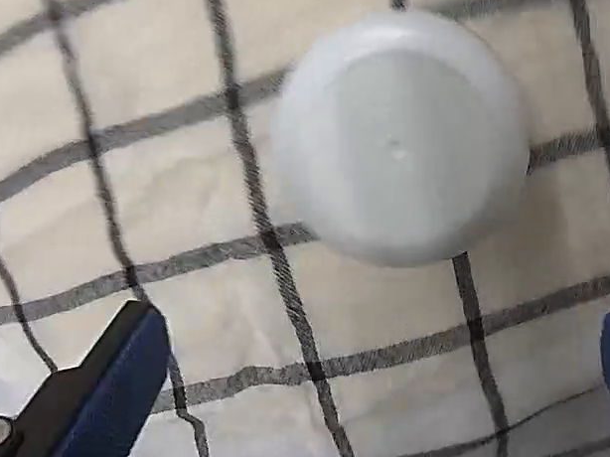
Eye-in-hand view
[request] Which side edge of the image, right or left, would the white cup reach if pushed sideways along the longest route out?
[reply] left
[request] Would lifting the white cup straight up in the picture leave it on the right side of the image?
[reply] yes
